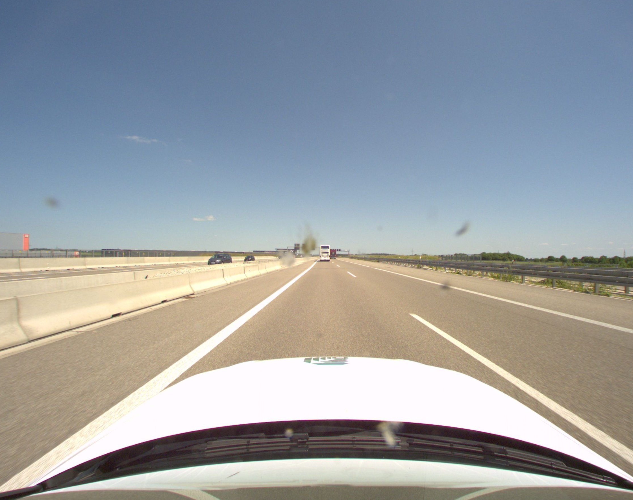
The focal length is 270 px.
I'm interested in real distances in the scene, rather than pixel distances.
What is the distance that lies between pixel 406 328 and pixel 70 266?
1359 inches

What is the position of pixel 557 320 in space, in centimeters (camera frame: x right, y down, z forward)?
(557, 160, 620)

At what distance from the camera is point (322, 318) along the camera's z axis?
259 inches

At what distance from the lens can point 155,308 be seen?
8331 mm

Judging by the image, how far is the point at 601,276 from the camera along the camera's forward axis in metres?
12.3

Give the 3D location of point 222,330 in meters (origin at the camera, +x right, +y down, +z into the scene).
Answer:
(-1.93, 1.65, 5.66)

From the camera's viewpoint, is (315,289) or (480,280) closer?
(315,289)

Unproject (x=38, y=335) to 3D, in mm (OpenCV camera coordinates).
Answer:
(-5125, 1563, 5157)

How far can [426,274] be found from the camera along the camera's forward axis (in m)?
20.3

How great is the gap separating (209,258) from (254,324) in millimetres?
57716

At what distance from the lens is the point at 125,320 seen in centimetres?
671

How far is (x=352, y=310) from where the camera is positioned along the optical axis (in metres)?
7.58

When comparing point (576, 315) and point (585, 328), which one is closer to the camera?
point (585, 328)

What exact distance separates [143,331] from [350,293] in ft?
23.7

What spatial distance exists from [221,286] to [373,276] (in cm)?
1055

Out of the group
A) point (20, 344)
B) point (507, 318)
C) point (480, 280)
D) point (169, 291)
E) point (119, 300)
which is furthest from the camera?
point (480, 280)

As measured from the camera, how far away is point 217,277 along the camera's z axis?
1375 centimetres

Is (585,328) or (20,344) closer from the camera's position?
(20,344)

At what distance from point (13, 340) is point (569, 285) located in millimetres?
18862

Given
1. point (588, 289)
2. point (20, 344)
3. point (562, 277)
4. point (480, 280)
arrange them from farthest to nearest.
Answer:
point (480, 280) > point (562, 277) > point (588, 289) > point (20, 344)

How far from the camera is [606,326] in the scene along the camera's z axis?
555 cm

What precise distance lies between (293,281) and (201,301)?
302 inches

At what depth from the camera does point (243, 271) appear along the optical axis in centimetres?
1777
